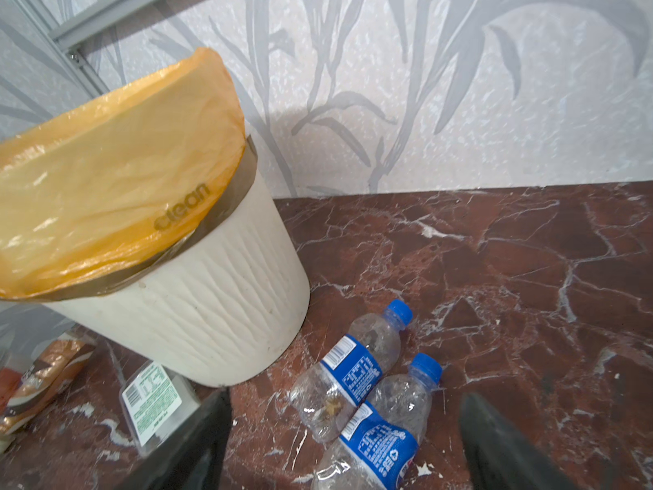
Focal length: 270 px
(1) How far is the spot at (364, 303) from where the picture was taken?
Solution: 38.4cm.
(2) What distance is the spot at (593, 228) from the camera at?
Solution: 34.1cm.
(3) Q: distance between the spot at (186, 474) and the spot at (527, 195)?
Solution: 50.5cm.
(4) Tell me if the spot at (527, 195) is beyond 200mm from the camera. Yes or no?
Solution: Yes.
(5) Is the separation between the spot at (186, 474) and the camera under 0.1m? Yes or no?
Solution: Yes.
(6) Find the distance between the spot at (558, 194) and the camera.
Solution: 39.5cm.
